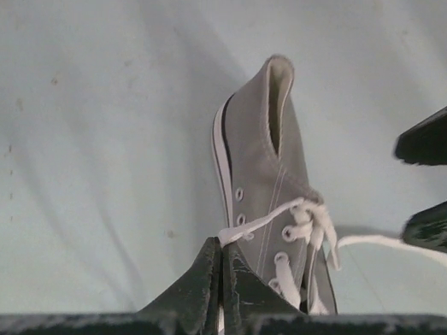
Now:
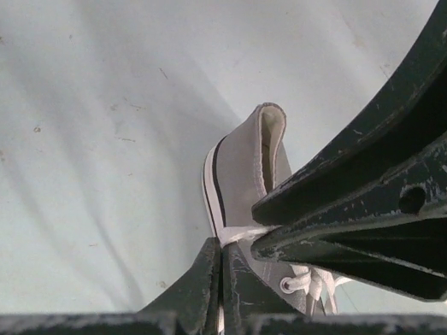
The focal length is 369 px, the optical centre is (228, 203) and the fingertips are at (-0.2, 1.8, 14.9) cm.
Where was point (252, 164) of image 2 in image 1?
[259, 122]
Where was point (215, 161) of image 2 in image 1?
[224, 121]
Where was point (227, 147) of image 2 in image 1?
[236, 105]
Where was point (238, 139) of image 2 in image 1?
[246, 97]
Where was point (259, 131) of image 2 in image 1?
[267, 86]
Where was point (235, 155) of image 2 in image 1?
[243, 113]
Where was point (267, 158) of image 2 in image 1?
[275, 113]
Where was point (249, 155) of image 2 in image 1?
[257, 113]
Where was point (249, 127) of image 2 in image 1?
[257, 83]
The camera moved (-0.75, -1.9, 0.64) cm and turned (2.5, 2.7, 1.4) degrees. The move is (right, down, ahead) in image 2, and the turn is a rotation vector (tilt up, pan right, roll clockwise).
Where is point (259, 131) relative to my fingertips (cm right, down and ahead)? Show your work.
In image 1: (267, 86)
Lens distortion: small
With the camera's turn undone = (267, 86) rotated by (-2.5, -2.7, -1.4) degrees = (246, 103)
Parallax in y = 103 − 131 = -28 px
Pixels from centre = 103 − 203 = -100 px
Depth = (focal length × move down − pixels from centre × move ahead) / parallax = (369 × (-1.9) − (-100) × 0.64) / (-28) = (-701.1 − (-64)) / (-28) = -637.1 / (-28) = 22.8 cm
Right of the camera = (x − centre x) × depth / focal length = (259 − 228) × 22.8 / 369 = 1.9 cm
Down from the camera = (y − centre y) × depth / focal length = (131 − 203) × 22.8 / 369 = -4.4 cm
From the fingertips = (right, down, depth) − fingertips = (1.9, -4.4, 22.8) − (-0.2, 1.8, 14.9) = (2.1, -6.2, 7.9) cm
Would the fingertips close on that exact spot? no
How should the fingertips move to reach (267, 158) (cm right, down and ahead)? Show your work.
In image 1: (275, 113)
Lens distortion: small
With the camera's turn undone = (275, 113) rotated by (-2.5, -2.7, -1.4) degrees = (255, 129)
Parallax in y = 129 − 158 = -29 px
Pixels from centre = 129 − 203 = -74 px
Depth = (focal length × move down − pixels from centre × move ahead) / parallax = (369 × (-1.9) − (-74) × 0.64) / (-29) = (-701.1 − (-47.36)) / (-29) = -653.74 / (-29) = 22.5 cm
Right of the camera = (x − centre x) × depth / focal length = (267 − 228) × 22.5 / 369 = 2.4 cm
Down from the camera = (y − centre y) × depth / focal length = (158 − 203) × 22.5 / 369 = -2.7 cm
From the fingertips = (right, down, depth) − fingertips = (2.4, -2.7, 22.5) − (-0.2, 1.8, 14.9) = (2.6, -4.5, 7.6) cm
Would the fingertips close on that exact spot? no
